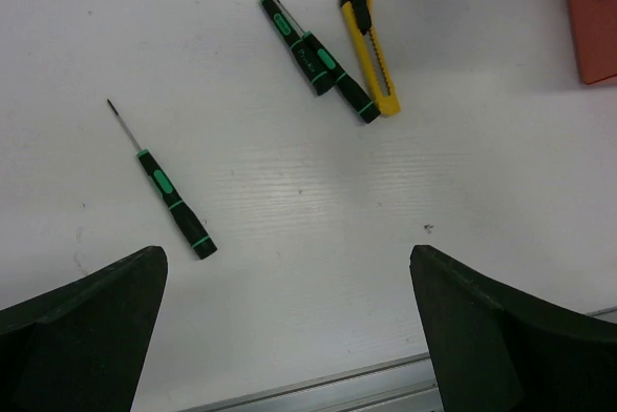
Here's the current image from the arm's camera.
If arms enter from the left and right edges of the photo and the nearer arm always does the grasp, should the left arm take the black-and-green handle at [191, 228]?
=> yes
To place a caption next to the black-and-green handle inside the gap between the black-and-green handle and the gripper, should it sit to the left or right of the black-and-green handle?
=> right
